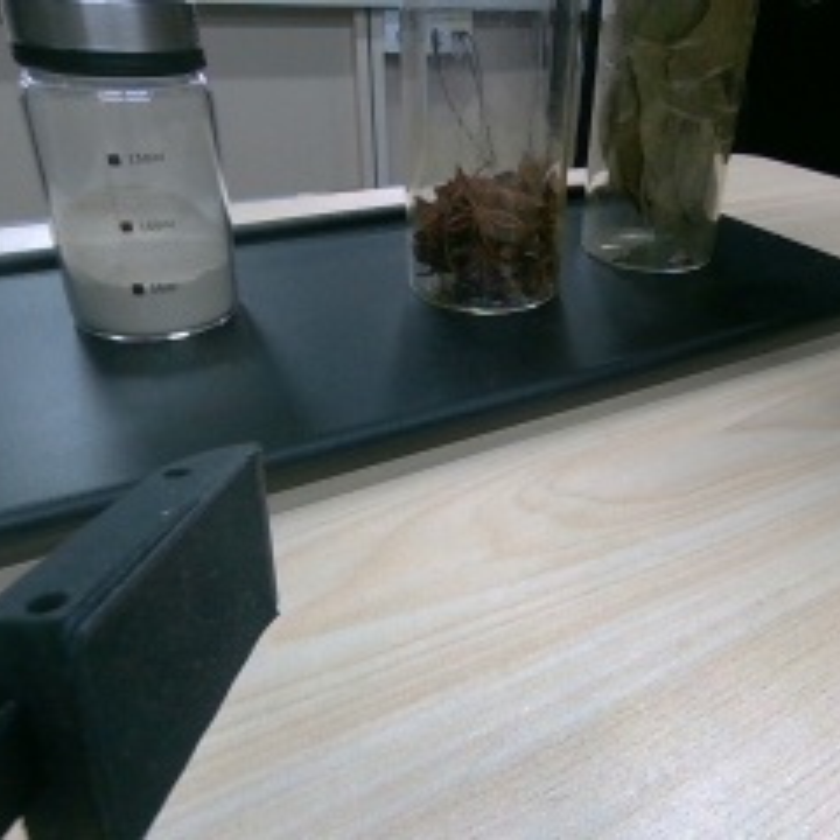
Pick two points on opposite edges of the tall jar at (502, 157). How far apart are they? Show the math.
Actual span: about 6.2 cm
Edges: (407, 157), (568, 157)
Span in pixels = 568 - 407 = 161 px
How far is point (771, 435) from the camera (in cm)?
25.4
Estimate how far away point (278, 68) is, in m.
1.490
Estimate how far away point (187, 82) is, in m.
0.241
